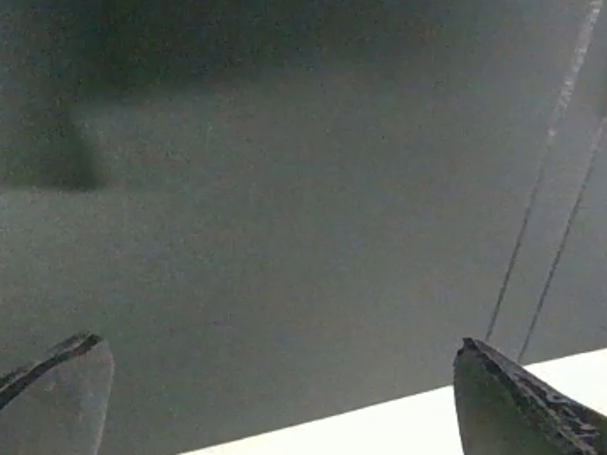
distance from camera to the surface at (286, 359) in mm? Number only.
242

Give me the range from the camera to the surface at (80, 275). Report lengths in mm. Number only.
193

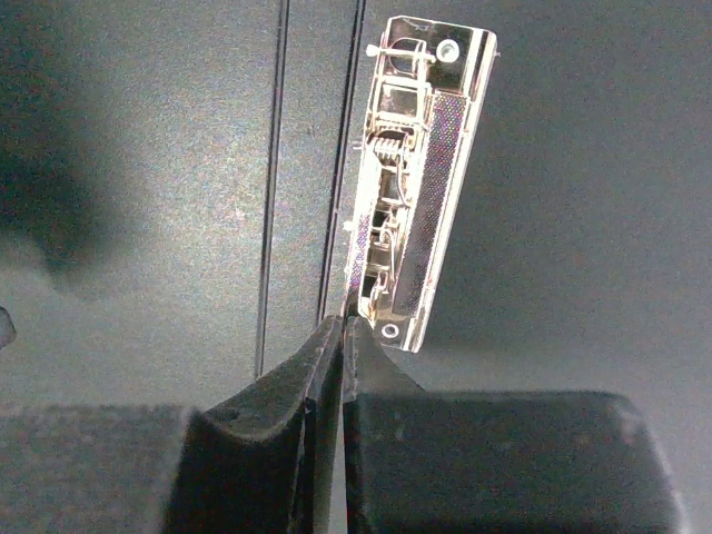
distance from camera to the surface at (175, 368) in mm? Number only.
182

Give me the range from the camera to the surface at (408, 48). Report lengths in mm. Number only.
122

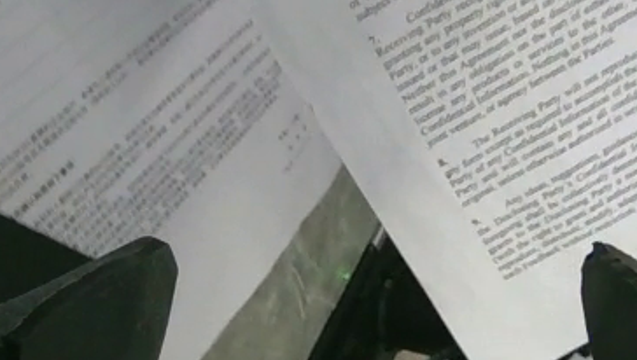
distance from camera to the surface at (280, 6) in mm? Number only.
209

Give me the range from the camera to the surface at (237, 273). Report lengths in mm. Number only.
429

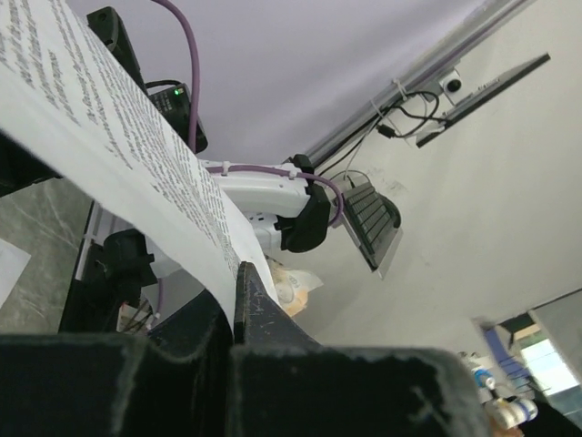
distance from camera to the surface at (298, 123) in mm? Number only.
792

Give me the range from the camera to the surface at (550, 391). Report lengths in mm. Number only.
2216

